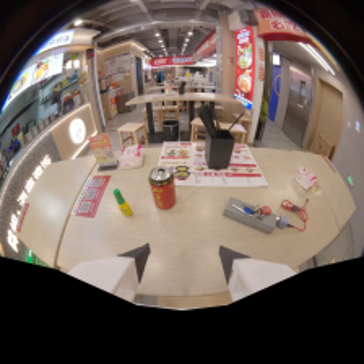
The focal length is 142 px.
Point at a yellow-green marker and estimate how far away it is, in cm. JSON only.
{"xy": [122, 202], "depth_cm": 34.5}
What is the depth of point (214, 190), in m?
0.444
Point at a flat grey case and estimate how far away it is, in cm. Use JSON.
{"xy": [251, 214], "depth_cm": 33.4}
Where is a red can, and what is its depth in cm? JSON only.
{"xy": [163, 187], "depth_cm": 33.7}
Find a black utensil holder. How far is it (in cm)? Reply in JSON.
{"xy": [220, 149], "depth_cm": 45.8}
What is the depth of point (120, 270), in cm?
7.4
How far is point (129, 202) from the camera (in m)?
0.417
